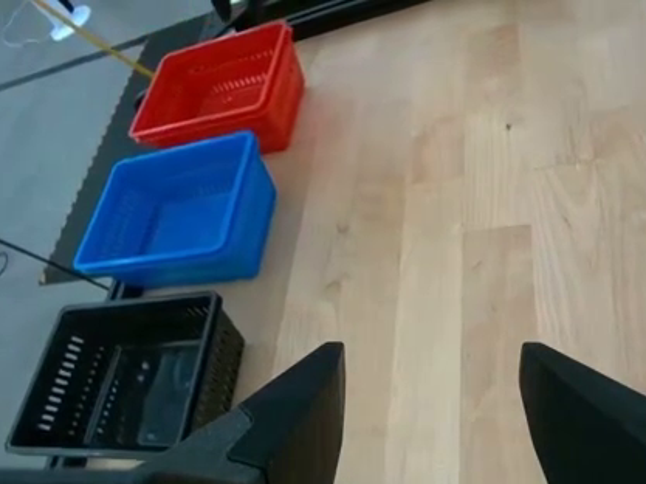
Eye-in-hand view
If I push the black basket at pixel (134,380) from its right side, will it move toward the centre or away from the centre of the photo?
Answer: away from the centre
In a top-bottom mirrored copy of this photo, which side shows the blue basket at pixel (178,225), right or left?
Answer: left
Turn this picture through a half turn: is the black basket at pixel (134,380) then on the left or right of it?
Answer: right
